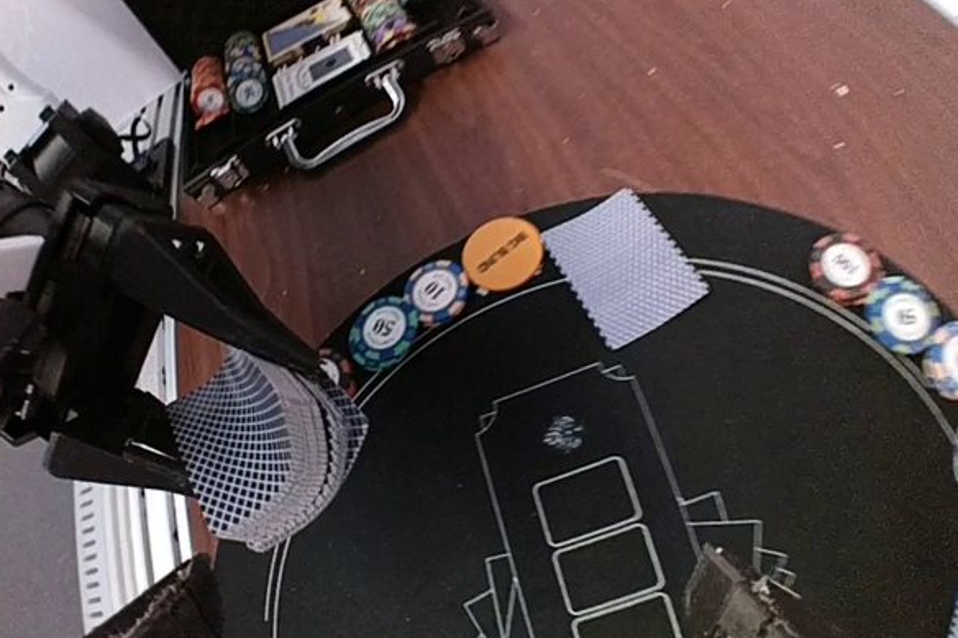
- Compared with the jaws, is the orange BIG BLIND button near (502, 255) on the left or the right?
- Right
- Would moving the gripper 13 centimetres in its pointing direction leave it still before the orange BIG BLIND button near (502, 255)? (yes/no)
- Yes
